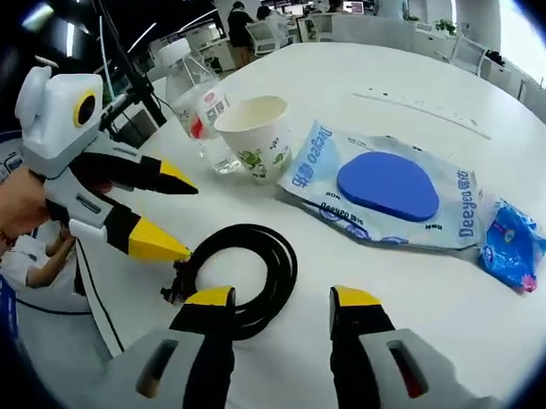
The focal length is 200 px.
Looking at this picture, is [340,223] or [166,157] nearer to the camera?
[340,223]

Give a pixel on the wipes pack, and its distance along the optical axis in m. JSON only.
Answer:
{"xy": [388, 188], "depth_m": 0.164}

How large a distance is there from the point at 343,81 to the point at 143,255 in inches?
17.60

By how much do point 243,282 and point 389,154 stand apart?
0.201 metres

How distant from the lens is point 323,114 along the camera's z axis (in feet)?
0.907

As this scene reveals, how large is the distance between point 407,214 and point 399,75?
42.7cm

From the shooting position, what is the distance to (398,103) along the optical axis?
256 millimetres

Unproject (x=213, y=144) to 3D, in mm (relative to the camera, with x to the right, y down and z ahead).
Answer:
(-67, -68, 206)

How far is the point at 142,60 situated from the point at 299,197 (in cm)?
594.0

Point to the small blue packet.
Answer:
(515, 246)

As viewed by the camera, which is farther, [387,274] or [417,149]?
[417,149]

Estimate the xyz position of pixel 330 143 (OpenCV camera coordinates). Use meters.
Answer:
(0.066, -0.071, 0.212)

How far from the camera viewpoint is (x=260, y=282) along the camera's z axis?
158 millimetres

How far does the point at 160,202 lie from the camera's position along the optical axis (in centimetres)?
25.5

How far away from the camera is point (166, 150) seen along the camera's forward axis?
34.5 centimetres

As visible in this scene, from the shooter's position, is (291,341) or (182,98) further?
(182,98)

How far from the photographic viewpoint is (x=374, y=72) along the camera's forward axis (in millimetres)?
353

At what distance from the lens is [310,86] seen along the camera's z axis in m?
0.352

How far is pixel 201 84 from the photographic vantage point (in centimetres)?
15.8
